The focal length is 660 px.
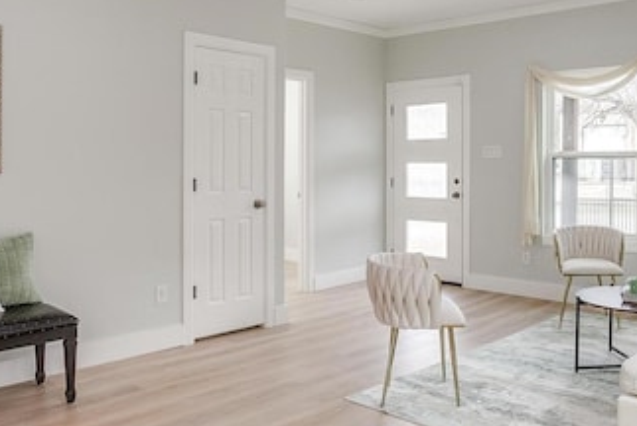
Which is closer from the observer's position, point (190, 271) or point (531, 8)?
point (190, 271)

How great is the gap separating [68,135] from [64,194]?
361mm

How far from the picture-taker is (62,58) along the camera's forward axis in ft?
13.5

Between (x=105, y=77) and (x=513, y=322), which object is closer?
(x=105, y=77)

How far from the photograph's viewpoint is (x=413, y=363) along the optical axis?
4.21m

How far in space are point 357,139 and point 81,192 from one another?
3.47 m

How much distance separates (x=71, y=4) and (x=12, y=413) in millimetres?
2363

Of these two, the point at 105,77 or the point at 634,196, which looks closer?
the point at 105,77

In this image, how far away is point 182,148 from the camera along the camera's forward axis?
4.72 metres

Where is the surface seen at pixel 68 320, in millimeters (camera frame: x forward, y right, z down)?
(3688, -1315, 565)

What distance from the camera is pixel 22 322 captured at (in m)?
3.52

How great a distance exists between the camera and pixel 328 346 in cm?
473

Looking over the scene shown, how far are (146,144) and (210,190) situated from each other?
0.60 metres

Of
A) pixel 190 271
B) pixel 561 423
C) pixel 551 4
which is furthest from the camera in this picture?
pixel 551 4

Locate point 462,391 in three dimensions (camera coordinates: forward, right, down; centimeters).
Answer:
(366, 81, 99)

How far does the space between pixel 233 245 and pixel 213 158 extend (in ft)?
2.21

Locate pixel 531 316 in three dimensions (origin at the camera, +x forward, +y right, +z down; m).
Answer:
(5.38, 1.78, 0.86)

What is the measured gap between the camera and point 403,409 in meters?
3.45

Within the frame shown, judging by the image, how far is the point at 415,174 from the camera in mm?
7156

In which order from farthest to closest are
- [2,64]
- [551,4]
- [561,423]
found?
1. [551,4]
2. [2,64]
3. [561,423]

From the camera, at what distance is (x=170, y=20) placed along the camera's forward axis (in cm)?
460

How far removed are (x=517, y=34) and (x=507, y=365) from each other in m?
3.44

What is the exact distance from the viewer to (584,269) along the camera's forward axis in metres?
4.83
